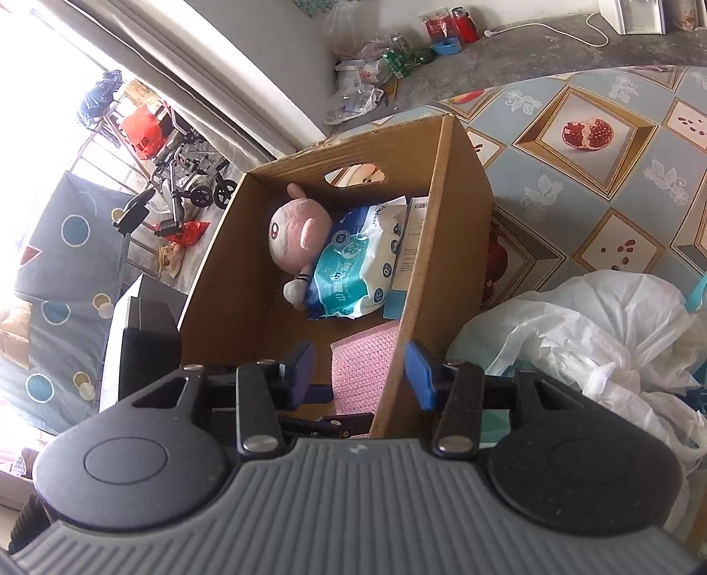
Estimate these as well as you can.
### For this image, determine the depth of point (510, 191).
approximately 12.5 in

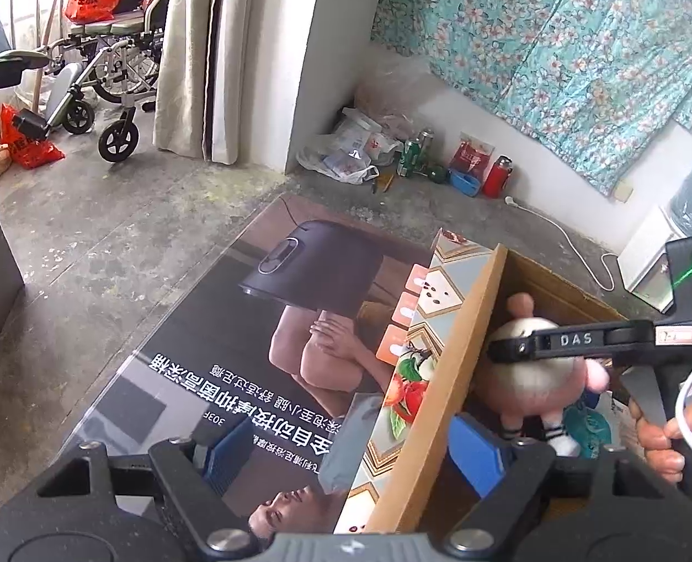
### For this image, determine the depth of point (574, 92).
approximately 51.5 in

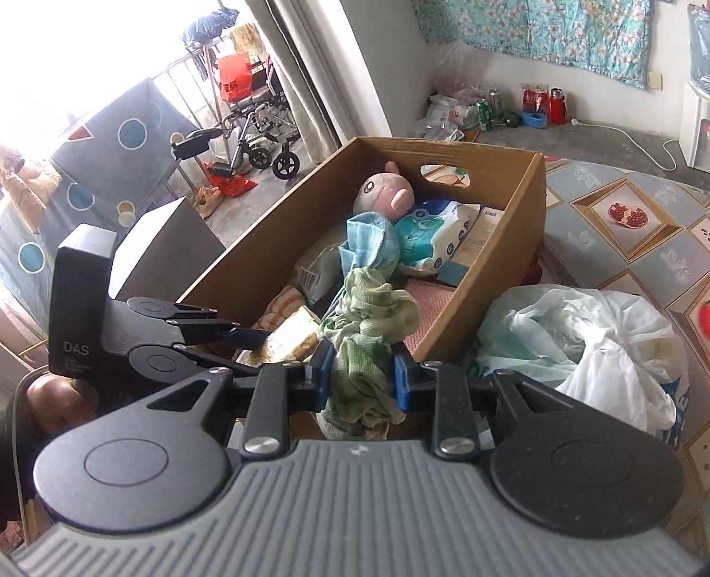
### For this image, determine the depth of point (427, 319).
approximately 13.6 in

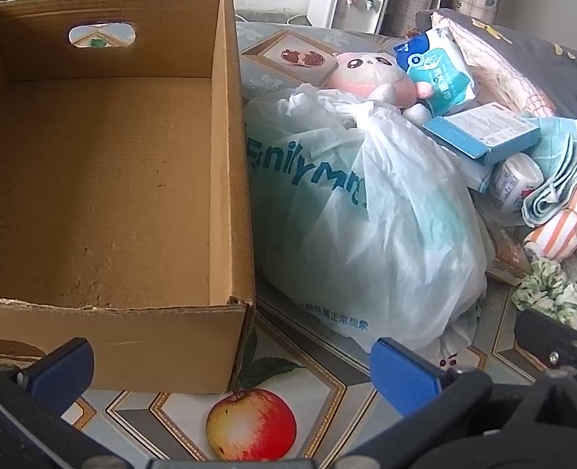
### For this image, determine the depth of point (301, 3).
approximately 68.4 in

